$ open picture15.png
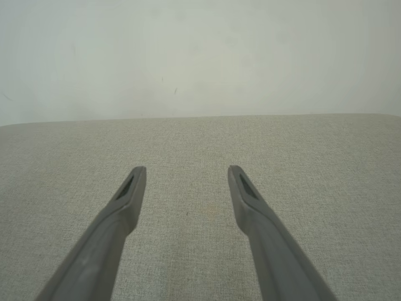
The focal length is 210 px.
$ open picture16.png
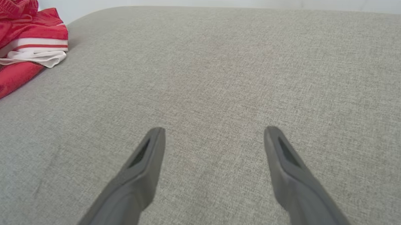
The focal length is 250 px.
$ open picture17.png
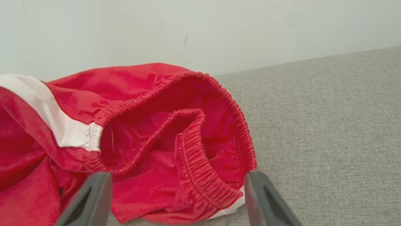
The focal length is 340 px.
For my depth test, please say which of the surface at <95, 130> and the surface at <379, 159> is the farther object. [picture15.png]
The surface at <95, 130>
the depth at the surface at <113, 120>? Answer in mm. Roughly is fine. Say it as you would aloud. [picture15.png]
Four hundred fifty-two millimetres
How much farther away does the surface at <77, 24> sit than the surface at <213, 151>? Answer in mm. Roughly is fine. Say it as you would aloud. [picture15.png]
One hundred seventy millimetres
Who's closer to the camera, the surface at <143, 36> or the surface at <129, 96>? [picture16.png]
The surface at <129, 96>
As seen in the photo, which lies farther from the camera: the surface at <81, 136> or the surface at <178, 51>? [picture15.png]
The surface at <178, 51>
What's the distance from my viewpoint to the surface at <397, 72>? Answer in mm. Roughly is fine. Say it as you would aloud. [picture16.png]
One hundred sixty-seven millimetres
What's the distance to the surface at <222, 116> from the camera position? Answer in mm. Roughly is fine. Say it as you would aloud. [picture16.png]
One hundred seventy-nine millimetres
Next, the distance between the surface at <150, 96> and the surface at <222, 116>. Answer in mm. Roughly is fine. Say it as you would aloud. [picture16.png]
Seventy-one millimetres
